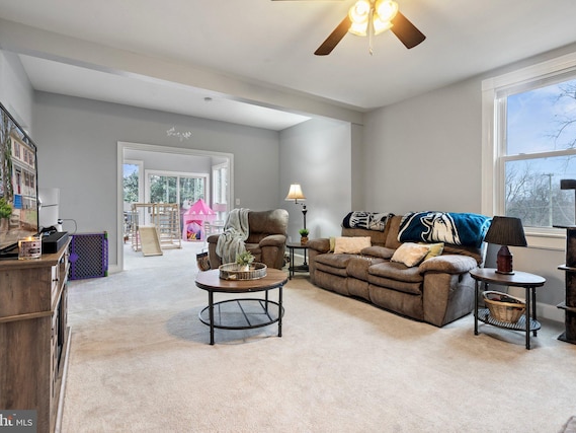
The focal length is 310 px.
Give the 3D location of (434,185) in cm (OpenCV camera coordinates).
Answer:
(192, -41, 406)

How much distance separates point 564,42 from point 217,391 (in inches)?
159

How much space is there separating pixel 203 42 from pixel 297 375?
2.90 m

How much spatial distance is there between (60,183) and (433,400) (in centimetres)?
526

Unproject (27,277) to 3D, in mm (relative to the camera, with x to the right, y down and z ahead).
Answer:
(-1094, 256, 1322)

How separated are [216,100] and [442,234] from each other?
11.9 feet

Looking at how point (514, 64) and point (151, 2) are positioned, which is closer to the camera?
point (151, 2)

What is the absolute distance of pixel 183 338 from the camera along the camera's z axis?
258 centimetres

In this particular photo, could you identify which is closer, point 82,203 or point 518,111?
point 518,111

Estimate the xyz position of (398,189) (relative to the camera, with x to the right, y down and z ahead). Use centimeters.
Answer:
(161, -40, 455)

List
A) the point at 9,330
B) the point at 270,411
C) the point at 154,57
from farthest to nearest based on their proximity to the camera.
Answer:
1. the point at 154,57
2. the point at 270,411
3. the point at 9,330

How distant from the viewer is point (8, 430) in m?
1.31

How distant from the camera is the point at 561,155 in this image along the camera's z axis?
3.01 meters

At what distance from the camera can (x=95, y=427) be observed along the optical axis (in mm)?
1550

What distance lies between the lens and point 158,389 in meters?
1.86

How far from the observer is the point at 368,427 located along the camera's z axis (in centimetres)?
153

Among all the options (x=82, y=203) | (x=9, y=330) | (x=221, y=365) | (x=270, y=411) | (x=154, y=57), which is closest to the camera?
(x=9, y=330)

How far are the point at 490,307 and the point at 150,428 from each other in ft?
8.85

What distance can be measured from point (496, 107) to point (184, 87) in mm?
3456

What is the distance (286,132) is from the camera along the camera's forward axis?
21.0ft

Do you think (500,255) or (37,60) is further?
(37,60)

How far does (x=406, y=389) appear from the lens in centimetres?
185

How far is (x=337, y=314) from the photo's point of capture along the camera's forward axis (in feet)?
10.2
